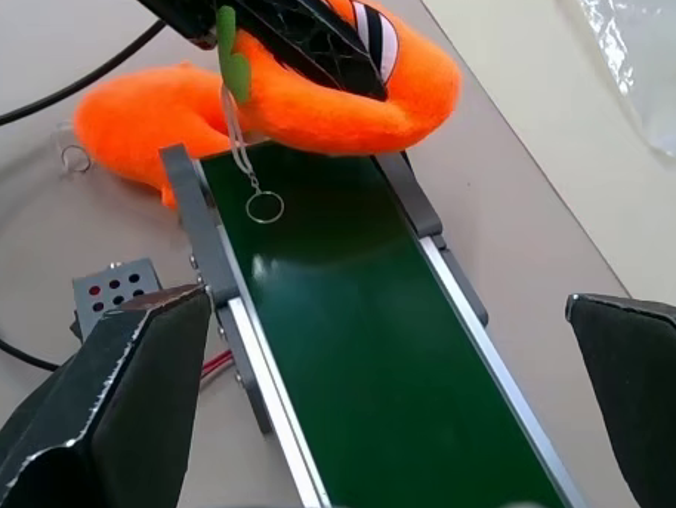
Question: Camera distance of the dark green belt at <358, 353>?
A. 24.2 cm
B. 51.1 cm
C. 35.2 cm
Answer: A. 24.2 cm

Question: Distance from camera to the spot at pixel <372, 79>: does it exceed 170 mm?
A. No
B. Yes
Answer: B. Yes

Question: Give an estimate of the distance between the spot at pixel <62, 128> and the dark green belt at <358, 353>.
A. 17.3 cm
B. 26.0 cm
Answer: B. 26.0 cm

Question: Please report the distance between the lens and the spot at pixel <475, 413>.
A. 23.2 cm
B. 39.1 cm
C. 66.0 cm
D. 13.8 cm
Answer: A. 23.2 cm

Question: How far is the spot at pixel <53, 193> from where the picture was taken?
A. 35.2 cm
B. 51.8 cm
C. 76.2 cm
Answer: A. 35.2 cm

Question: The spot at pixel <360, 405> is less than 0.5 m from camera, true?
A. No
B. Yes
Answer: B. Yes

